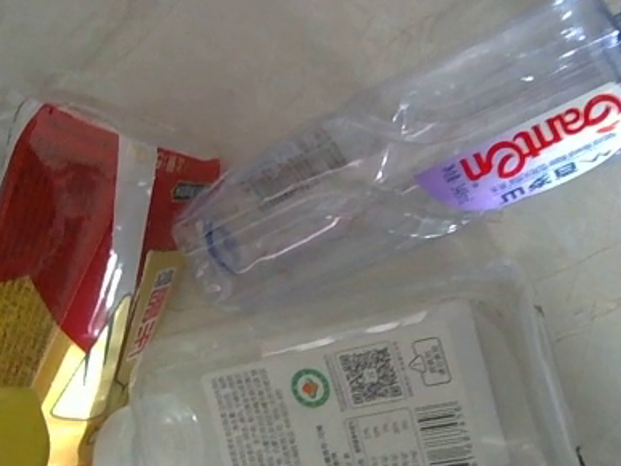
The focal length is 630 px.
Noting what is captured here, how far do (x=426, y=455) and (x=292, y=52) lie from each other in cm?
15.9

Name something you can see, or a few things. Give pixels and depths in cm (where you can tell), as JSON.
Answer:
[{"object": "purple-labelled clear bottle", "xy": [451, 169]}, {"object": "white label", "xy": [371, 436], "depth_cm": 19.4}]

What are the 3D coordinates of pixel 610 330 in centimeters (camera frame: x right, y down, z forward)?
(10.4, 3.4, 21.6)

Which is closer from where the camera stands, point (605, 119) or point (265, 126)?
point (605, 119)

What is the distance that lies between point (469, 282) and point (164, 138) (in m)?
0.143

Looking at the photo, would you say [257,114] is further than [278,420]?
Yes

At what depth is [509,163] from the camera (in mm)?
177

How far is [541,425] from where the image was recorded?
7.17 inches

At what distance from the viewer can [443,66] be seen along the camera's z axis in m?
0.189

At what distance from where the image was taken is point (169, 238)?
9.21 inches

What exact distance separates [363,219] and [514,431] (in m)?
0.076

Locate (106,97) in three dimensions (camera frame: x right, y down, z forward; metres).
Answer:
(-0.092, -0.062, 0.286)

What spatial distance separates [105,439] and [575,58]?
206 mm

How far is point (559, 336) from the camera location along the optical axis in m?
0.222

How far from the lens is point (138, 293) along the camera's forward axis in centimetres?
23.1

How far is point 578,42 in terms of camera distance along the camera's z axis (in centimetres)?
17.1

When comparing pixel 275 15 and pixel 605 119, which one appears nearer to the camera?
pixel 605 119

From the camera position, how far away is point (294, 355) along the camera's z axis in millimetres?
201
